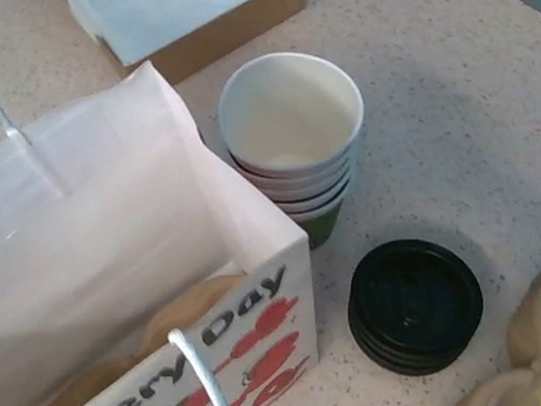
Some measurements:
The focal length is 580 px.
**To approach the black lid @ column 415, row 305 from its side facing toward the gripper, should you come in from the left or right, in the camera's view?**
Left.

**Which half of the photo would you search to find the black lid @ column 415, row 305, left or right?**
Right.

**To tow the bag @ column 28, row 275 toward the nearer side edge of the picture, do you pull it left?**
Yes.

